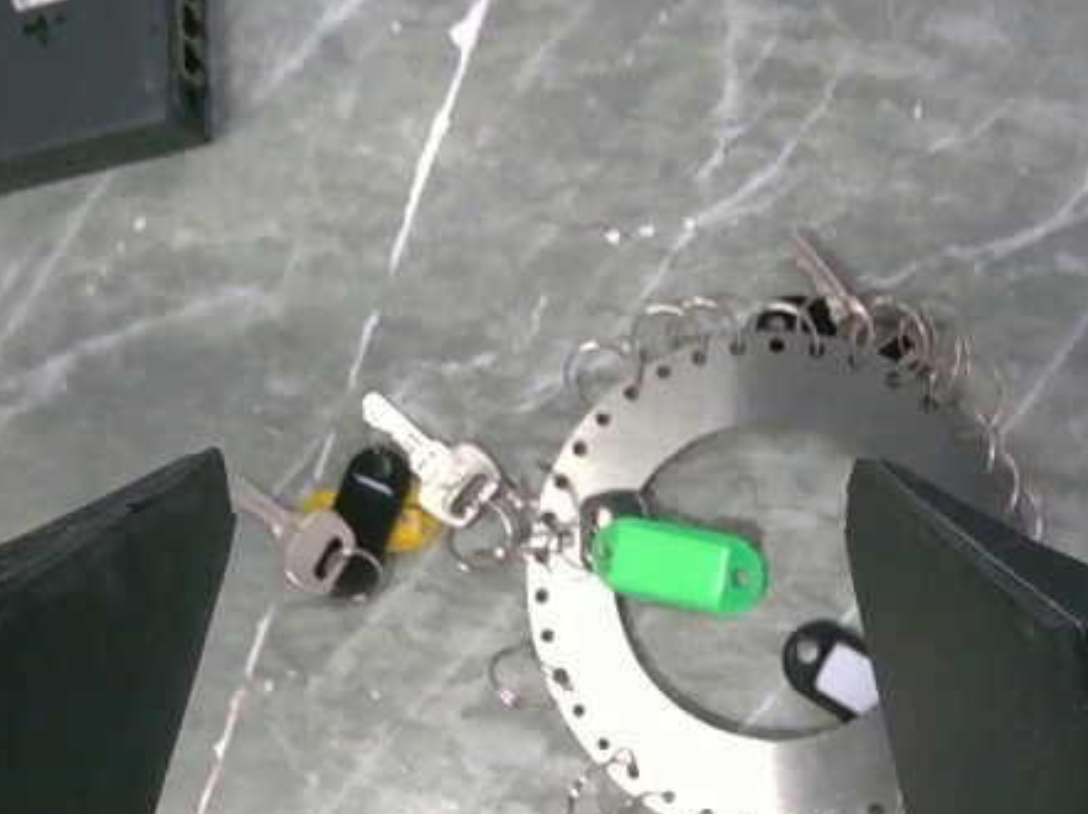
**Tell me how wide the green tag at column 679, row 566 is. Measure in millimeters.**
About 24mm across.

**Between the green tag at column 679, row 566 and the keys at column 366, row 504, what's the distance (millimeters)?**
About 99mm apart.

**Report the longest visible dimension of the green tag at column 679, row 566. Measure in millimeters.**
I'd guess 51mm.

